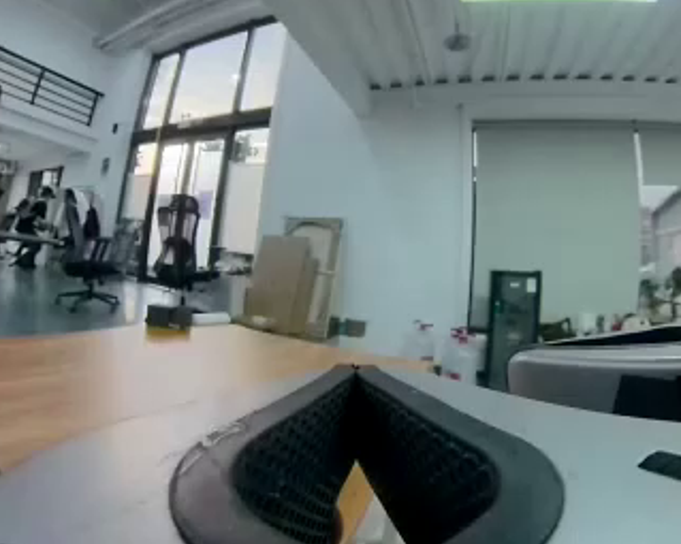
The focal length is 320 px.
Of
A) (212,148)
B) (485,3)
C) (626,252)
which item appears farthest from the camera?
(212,148)

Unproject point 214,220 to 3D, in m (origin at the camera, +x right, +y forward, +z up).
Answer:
(-1.710, 4.190, 0.657)

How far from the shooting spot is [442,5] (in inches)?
68.30

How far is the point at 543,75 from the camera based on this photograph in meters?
2.426

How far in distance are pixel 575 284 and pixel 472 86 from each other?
2191 mm

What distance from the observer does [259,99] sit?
13.254 feet

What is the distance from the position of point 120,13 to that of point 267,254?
569.9 centimetres

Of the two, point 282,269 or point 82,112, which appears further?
point 82,112

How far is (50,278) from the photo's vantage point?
126.89 inches

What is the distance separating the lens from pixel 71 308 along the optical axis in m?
2.591

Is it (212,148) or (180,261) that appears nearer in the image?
(180,261)

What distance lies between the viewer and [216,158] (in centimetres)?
427.6

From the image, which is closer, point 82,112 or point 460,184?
point 460,184

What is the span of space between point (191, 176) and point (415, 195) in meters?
3.337

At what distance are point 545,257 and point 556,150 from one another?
107.5 cm

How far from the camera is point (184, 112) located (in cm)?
454.4

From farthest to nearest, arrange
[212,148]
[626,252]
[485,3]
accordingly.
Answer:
[212,148], [626,252], [485,3]

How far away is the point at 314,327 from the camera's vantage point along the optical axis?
10.219 ft

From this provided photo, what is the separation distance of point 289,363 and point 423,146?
272.6 centimetres

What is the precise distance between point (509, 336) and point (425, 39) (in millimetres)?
2478

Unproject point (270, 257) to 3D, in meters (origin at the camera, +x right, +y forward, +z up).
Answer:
(-0.741, 3.383, 0.147)

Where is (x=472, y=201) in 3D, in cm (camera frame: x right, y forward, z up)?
(127.4, 291.0, 64.9)

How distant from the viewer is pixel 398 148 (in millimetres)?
3089
